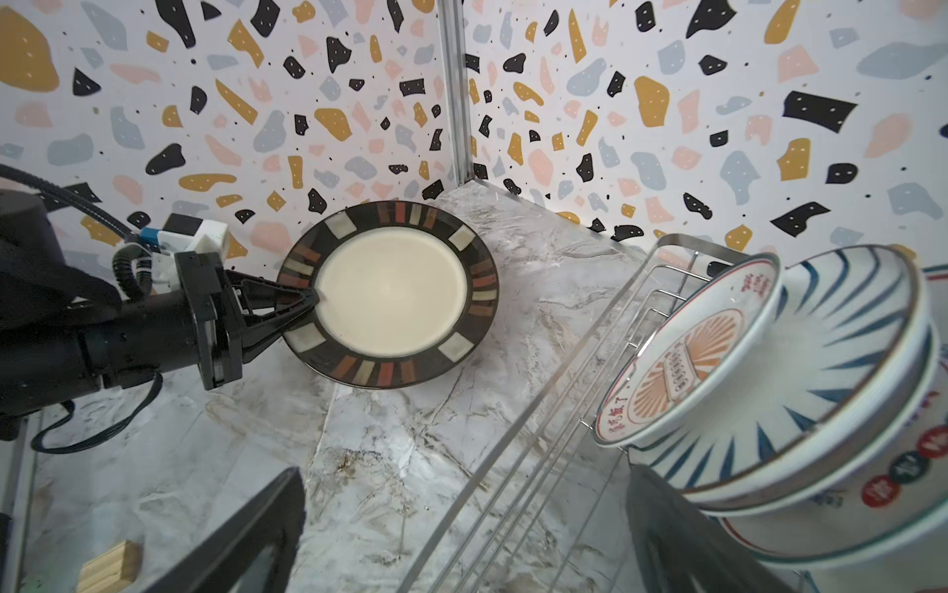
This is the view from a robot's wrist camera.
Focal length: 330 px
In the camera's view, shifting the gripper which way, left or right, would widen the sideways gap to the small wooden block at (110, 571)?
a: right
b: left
a: right
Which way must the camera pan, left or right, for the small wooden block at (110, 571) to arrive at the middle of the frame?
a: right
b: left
b: left
